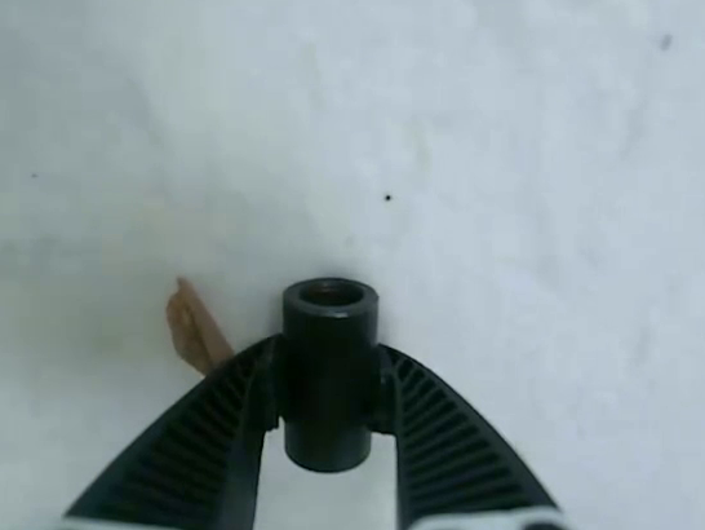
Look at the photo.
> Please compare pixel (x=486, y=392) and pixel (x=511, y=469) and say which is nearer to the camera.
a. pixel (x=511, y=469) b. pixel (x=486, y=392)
a
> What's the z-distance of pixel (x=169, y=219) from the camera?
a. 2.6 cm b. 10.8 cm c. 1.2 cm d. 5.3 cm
b
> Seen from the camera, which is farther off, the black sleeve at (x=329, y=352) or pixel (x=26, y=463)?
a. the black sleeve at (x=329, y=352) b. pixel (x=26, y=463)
b
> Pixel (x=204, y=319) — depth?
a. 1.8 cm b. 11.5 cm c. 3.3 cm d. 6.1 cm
b
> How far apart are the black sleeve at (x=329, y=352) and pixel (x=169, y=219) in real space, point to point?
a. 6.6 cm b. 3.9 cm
b
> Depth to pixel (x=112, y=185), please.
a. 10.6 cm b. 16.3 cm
a
